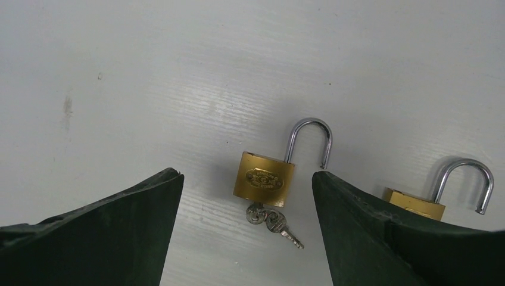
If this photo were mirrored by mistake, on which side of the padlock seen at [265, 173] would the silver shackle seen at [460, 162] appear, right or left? left
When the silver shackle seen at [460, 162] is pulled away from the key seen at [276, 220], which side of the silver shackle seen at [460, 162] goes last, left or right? left
